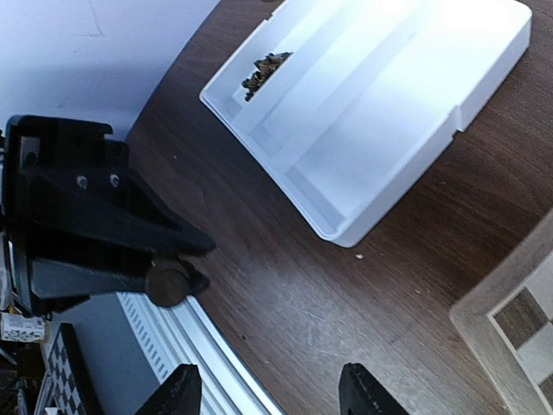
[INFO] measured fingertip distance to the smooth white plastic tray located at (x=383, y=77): 0.285m
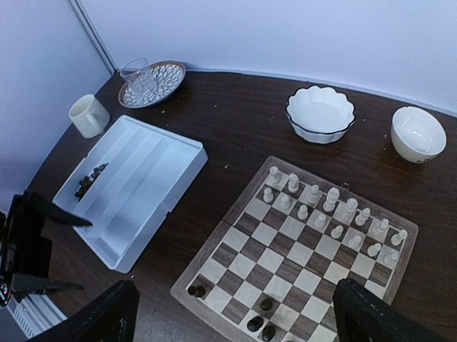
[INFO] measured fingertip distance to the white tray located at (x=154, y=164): 0.436m
